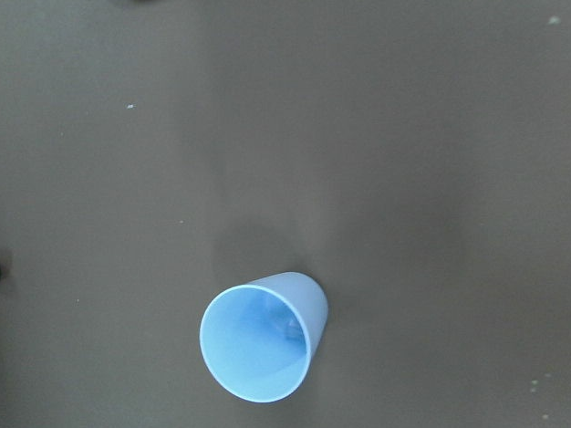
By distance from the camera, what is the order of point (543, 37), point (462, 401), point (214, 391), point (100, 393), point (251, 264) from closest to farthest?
point (543, 37), point (462, 401), point (251, 264), point (214, 391), point (100, 393)

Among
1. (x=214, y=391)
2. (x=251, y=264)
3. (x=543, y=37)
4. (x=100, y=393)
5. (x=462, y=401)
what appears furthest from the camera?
(x=100, y=393)

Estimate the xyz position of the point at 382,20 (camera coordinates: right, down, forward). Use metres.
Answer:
(0.069, -0.138, 0.300)

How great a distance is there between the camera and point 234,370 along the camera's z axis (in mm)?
292

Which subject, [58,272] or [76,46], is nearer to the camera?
[76,46]

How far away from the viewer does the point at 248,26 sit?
0.337 metres

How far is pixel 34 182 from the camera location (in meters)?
0.436

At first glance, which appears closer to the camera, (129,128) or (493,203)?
(493,203)

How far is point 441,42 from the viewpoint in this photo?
28.8cm

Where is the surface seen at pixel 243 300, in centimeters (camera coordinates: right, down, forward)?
(-3.1, 6.4, 31.3)

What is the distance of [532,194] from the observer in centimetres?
27.7

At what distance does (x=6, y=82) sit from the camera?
43.8 centimetres

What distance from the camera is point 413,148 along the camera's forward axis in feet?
0.986

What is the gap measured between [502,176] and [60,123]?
39.6 cm

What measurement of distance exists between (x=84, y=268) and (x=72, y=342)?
82 millimetres

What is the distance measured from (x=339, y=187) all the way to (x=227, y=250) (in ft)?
0.368

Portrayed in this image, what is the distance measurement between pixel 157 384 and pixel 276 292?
8.55 inches

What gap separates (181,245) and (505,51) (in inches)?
11.48

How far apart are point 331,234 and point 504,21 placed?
0.186m

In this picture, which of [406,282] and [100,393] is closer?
[406,282]

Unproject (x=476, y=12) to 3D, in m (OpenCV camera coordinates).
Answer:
(0.127, -0.134, 0.278)

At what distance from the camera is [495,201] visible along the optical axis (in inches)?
11.21

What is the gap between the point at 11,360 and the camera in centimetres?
47.4
